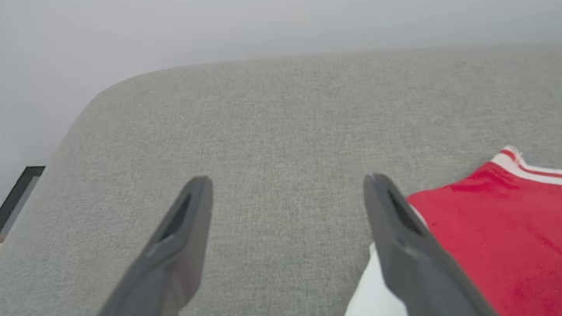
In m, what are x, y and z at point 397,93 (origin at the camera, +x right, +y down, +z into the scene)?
(0.100, -0.056, 0.324)

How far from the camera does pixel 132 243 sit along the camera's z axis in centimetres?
27.0

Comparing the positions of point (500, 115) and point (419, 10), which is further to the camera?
point (419, 10)

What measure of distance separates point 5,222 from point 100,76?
1.251 feet

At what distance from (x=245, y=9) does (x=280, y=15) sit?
0.157 ft

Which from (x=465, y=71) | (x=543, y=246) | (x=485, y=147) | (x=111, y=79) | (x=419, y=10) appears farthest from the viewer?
(x=111, y=79)

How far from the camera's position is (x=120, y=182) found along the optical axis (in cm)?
31.3

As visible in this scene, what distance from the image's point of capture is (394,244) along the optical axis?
7.9 cm

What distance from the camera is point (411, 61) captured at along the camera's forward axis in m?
0.350

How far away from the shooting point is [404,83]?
1.085ft

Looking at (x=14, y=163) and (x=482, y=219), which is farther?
(x=14, y=163)

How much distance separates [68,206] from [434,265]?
0.313 metres

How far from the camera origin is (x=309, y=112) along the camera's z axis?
1.070 ft

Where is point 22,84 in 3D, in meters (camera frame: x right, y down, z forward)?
(-0.434, -0.123, 0.635)

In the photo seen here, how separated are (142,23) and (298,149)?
1.209 ft

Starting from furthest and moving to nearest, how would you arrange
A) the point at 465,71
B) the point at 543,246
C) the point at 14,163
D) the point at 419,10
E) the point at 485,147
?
the point at 14,163 > the point at 419,10 > the point at 465,71 > the point at 485,147 > the point at 543,246

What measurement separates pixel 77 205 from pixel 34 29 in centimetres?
38.9

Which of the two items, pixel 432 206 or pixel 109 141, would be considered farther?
pixel 109 141

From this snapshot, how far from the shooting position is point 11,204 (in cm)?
77.0

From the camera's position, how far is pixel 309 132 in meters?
0.310

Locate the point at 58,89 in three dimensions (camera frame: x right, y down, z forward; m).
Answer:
(-0.374, -0.116, 0.641)

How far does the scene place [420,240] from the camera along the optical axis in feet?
0.253
